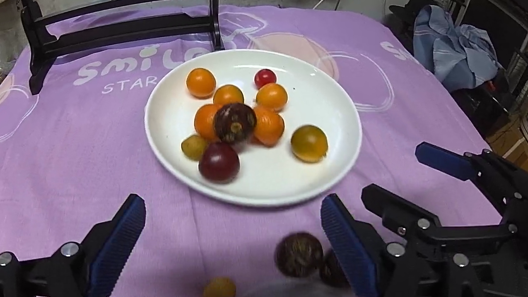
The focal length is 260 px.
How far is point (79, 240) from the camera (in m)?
0.202
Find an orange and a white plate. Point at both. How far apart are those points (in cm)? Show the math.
Orange: pixel (269, 128), depth ≈ 26.2 cm
White plate: pixel (271, 177), depth ≈ 26.0 cm
Offset across the image ≈ 5.0 cm
Depth offset = 26.2 − 26.0 = 0.2 cm
Straight-line distance = √(offset across the image² + depth offset²) = √(5.0² + 0.2²) = 5.0 cm
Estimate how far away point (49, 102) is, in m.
0.331
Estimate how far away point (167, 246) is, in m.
0.210
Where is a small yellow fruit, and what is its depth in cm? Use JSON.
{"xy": [220, 290], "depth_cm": 17.1}
